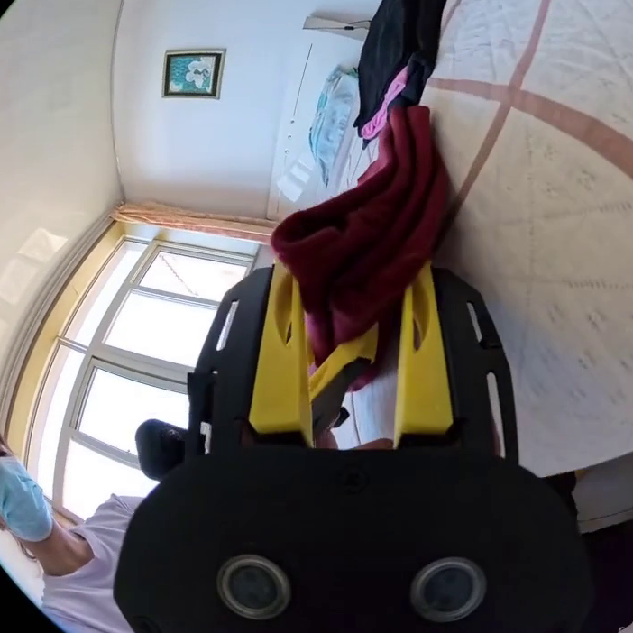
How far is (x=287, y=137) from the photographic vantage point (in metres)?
1.66

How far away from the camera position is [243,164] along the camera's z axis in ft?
6.15

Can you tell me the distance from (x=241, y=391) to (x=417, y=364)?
53mm

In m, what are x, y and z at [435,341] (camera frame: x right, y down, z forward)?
(0.038, 0.009, 0.075)

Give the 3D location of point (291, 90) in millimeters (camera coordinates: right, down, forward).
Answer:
(-246, -1582, 1345)

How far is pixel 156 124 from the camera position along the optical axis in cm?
154.5

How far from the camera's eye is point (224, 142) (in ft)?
5.61

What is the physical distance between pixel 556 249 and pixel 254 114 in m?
2.16

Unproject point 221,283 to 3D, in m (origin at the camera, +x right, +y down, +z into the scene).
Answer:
(-0.893, -0.289, 2.271)

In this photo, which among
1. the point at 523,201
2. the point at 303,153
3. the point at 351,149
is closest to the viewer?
the point at 523,201

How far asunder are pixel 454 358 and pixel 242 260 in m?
2.50

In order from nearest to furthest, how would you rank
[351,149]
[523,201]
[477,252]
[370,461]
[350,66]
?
1. [370,461]
2. [523,201]
3. [477,252]
4. [351,149]
5. [350,66]

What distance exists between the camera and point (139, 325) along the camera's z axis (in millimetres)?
1878

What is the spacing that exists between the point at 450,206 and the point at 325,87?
1836 millimetres

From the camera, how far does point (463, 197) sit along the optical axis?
11.6 cm

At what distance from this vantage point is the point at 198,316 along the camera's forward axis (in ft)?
6.71

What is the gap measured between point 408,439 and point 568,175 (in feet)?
0.34

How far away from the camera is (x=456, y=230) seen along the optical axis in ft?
0.40

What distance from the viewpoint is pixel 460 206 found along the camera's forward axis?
119mm

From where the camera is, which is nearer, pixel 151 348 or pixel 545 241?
pixel 545 241

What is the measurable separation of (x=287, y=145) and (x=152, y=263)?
1711 millimetres

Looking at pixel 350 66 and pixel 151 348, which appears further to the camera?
pixel 151 348
